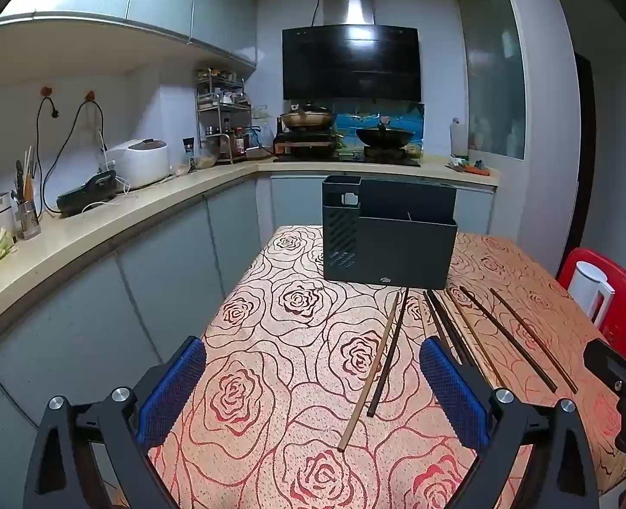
<question>If I'm looking through this camera, how far away is the kitchen counter at pixel (95, 230)?</question>
<answer>The kitchen counter at pixel (95, 230) sits about 17.2in away.</answer>
<question>Estimate the camera's range to the holder at pixel (391, 239).</question>
<answer>The depth is 15.3in.</answer>
<question>depth of the pale chopstick at pixel (373, 370)</question>
<answer>The pale chopstick at pixel (373, 370) sits about 10.3in away.</answer>
<question>Compute the depth of point (210, 245) in camera coordinates.</question>
<answer>Maybe 37.0in.</answer>
<question>How far is the kitchen counter at pixel (95, 230) located from the pale chopstick at pixel (373, 370)?</question>
<answer>About 23.4in, straight-line.</answer>
<question>What distance separates point (417, 218) from the camera?</question>
<answer>I'd estimate 16.0in.</answer>
<question>what depth is point (139, 274) at</question>
<answer>Close to 23.5in.</answer>
